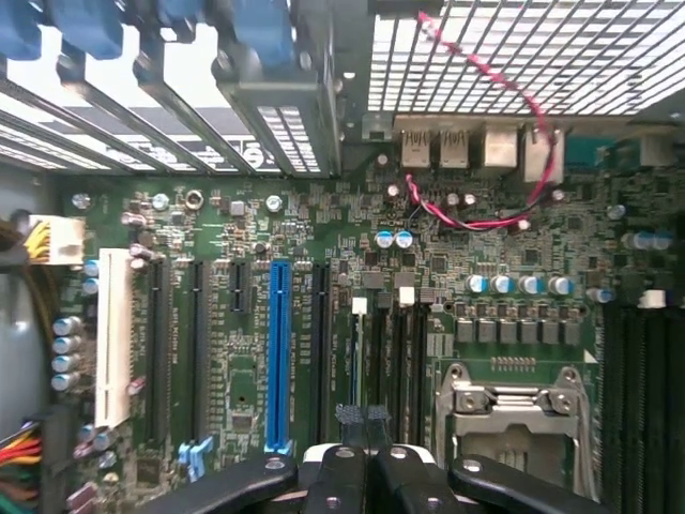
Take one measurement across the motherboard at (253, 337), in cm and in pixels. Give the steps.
Physical span ~ 27.0 cm
Opposite edges: (62, 344), (602, 325)
Apparent span = sqrt((602 - 62)**2 + (344 - 325)**2) = 540 px
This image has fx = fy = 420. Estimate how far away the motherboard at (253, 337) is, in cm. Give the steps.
Distance = focal length * physical span / apparent span = 420 * 27.0 / 540 = 21.0 cm
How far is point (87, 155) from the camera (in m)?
0.182
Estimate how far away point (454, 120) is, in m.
0.181
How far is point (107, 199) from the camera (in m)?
0.218
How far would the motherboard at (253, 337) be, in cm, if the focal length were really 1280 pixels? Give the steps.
Distance = focal length * physical span / apparent span = 1280 * 27.0 / 540 = 64.0 cm
